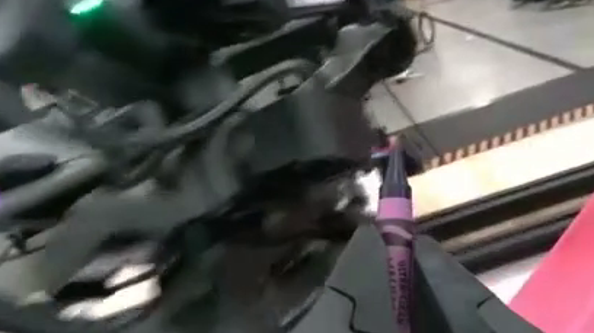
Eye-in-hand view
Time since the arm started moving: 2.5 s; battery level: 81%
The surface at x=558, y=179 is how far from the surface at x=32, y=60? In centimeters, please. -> about 37.2 cm
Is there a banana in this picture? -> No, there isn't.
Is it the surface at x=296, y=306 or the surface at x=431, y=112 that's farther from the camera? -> the surface at x=431, y=112
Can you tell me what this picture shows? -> A purple crayon with a dark tip is held between dark gripper fingers, with blurry black machinery on the left and a pale floor behind.
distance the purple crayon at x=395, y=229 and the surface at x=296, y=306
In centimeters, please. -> about 15.9 cm
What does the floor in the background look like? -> It is a pale grey floor with dark lines running across it.
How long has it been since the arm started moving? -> 2.5 s
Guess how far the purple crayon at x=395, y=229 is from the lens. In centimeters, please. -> about 10.2 cm
